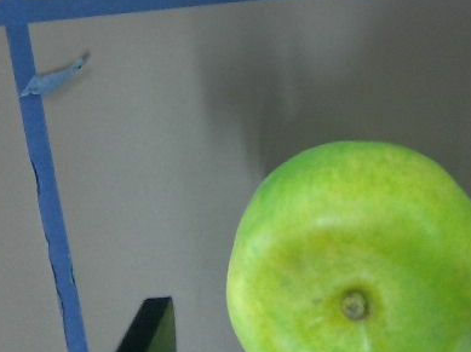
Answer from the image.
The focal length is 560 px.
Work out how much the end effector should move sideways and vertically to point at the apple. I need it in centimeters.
right 0.4 centimeters, then up 0.9 centimeters

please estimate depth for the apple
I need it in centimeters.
15.2 centimeters

